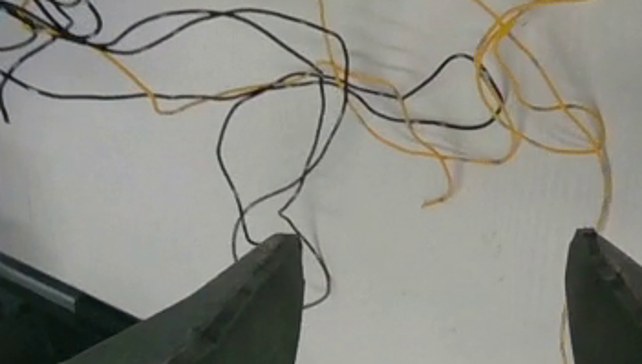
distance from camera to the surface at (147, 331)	4 in
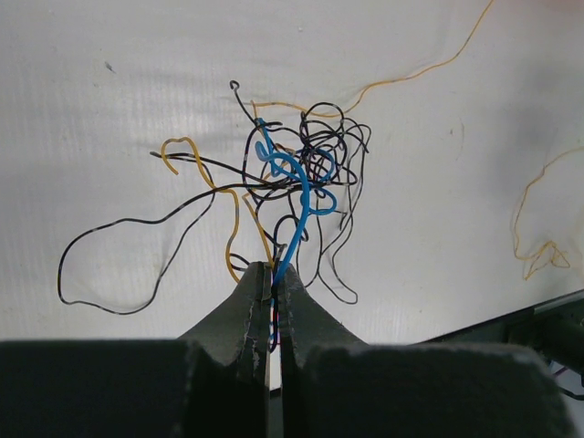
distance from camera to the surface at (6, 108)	9 in
